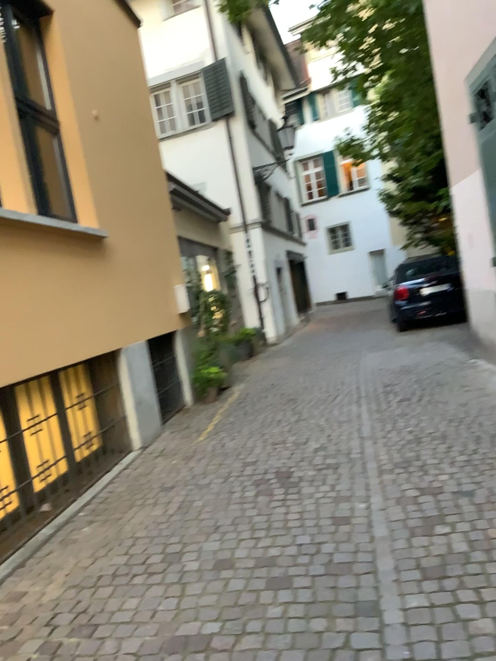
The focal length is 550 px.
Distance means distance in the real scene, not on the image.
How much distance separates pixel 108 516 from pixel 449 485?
7.19 ft

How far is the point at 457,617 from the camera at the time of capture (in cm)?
213

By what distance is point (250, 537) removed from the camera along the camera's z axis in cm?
307

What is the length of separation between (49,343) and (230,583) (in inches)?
86.7

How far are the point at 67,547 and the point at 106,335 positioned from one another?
2082 millimetres

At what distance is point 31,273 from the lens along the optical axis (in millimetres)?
3908

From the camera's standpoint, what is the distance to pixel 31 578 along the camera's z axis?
2.96 m

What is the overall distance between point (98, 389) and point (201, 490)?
1.39m

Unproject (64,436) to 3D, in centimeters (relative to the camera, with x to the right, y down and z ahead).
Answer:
(-137, 85, 418)

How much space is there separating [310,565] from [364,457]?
1575 mm

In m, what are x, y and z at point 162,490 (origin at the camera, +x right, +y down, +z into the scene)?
(-0.61, 1.22, 4.03)

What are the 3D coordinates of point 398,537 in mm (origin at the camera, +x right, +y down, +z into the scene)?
(768, 1088, 2816)

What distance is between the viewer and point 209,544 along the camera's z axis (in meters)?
3.05

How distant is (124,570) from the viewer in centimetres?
290

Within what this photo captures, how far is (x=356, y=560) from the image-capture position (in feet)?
8.72

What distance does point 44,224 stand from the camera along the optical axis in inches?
164

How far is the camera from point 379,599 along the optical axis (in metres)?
2.33
